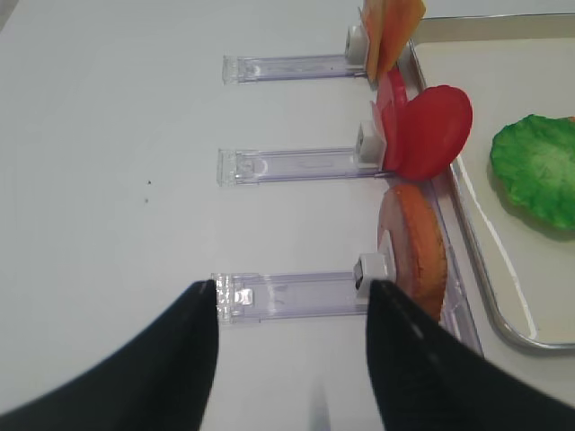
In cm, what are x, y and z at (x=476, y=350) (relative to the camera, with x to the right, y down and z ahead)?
(12.6, 10.4, 29.8)

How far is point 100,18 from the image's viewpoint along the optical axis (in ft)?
1.79

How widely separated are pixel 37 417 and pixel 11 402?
0.950ft

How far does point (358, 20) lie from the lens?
1.718 feet

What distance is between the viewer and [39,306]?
326 millimetres

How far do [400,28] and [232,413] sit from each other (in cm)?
33.9

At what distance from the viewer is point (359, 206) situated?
1.219ft

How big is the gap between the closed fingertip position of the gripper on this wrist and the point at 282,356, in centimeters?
19.9

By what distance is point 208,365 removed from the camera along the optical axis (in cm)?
11.0

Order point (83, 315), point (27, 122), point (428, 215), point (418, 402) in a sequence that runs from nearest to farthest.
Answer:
point (418, 402), point (428, 215), point (83, 315), point (27, 122)

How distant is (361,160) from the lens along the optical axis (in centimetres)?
39.0

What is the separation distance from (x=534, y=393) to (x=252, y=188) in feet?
1.08

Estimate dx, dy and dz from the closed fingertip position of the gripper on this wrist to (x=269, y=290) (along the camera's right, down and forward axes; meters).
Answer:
(-0.015, 0.043, 0.208)

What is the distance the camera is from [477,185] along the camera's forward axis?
38.0cm

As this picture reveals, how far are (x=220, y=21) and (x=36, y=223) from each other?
1.028 ft

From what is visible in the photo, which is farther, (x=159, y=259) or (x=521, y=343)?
(x=159, y=259)

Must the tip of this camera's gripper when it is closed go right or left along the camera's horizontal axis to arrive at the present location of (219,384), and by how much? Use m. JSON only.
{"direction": "left", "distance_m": 0.046}

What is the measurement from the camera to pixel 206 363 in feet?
0.35

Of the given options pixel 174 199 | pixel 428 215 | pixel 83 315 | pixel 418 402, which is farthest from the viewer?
pixel 174 199

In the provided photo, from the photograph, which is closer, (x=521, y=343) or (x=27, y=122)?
(x=521, y=343)

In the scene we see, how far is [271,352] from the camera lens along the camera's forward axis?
0.996 feet

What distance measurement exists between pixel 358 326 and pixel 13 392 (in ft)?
0.77

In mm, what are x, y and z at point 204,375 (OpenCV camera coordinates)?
(-20, 43, 106)

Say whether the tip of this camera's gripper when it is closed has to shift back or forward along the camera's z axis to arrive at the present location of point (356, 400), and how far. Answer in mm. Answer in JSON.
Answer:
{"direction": "forward", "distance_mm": 164}

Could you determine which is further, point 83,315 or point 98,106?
point 98,106

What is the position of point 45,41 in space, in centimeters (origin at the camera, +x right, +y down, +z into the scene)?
(-28.4, -18.0, 52.0)

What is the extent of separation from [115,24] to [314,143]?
0.31m
